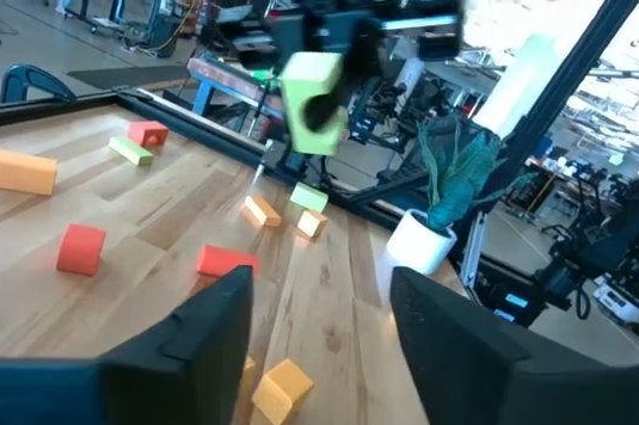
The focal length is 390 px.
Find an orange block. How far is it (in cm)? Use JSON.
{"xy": [17, 172], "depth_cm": 38.4}
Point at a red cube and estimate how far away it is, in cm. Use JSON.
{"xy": [83, 238], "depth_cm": 33.0}
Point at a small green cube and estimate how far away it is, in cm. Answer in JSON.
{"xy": [308, 197], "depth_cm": 69.6}
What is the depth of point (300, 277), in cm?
48.4
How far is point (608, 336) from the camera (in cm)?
352.8
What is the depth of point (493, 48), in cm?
329.2
